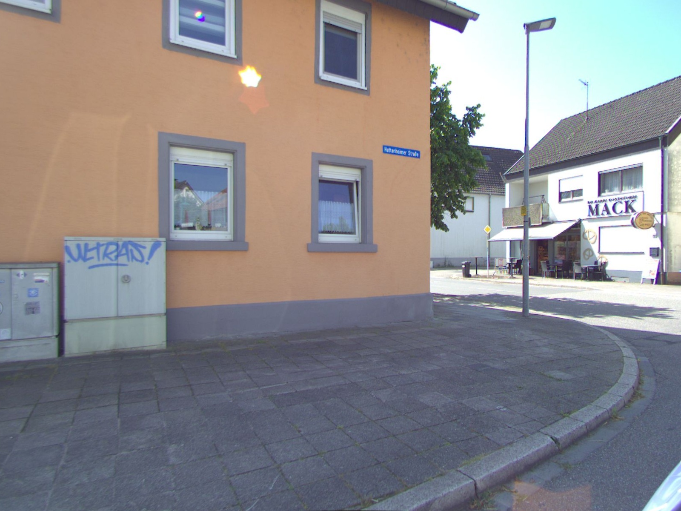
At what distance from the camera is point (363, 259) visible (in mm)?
7815

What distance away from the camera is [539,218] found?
24.8 metres

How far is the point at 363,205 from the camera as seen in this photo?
7915mm

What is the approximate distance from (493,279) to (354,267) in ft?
56.9

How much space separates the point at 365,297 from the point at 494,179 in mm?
37485

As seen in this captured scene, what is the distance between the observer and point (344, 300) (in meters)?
7.57

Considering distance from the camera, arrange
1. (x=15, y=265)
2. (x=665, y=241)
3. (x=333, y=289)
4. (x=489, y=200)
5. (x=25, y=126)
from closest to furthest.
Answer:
(x=15, y=265)
(x=25, y=126)
(x=333, y=289)
(x=665, y=241)
(x=489, y=200)

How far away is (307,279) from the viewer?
23.9 ft

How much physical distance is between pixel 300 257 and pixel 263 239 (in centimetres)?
71

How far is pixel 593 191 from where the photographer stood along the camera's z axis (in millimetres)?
21728

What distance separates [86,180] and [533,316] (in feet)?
28.1

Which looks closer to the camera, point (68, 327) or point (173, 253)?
point (68, 327)

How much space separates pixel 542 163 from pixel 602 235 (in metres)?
5.96

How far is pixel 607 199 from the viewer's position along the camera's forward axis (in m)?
20.9

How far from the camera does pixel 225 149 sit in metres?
6.63

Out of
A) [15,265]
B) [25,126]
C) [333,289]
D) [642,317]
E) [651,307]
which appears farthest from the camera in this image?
[651,307]

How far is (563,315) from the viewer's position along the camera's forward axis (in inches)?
372

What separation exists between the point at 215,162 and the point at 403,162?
140 inches

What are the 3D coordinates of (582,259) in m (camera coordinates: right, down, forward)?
(13.28, 0.23, 22.70)

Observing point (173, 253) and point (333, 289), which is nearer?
point (173, 253)

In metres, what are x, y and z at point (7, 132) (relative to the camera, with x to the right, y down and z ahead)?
(-4.11, -1.46, 5.36)

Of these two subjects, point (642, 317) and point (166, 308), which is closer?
point (166, 308)

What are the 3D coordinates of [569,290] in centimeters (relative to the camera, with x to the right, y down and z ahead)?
(929, 135, 1678)
